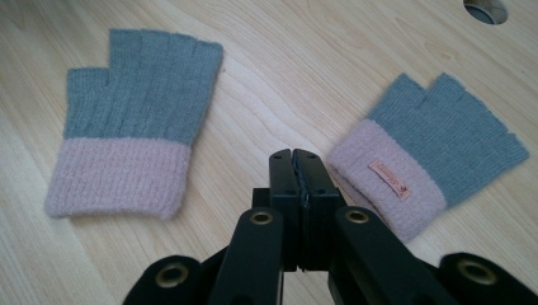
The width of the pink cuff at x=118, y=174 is 5.0 centimeters.
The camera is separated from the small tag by 19.4 centimeters.
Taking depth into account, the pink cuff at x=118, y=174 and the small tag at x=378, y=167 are 17.6 centimeters apart.
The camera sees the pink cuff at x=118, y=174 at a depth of 17.9 centimeters.
